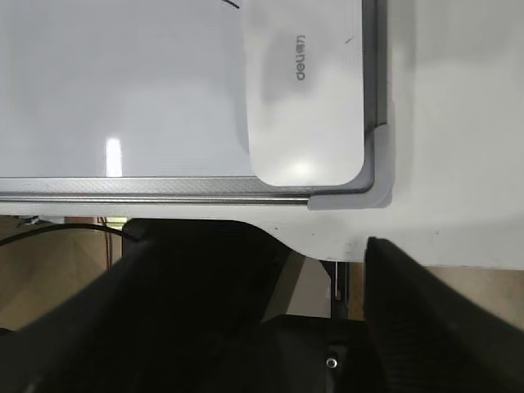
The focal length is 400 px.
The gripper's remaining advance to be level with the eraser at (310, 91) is 11 centimeters.
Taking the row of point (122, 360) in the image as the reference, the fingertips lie above it.
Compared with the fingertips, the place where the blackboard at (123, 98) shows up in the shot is higher.
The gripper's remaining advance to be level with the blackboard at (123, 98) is 17 centimeters.
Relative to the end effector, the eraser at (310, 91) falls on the right.
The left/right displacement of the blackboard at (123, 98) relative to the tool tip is 9 centimeters to the left.
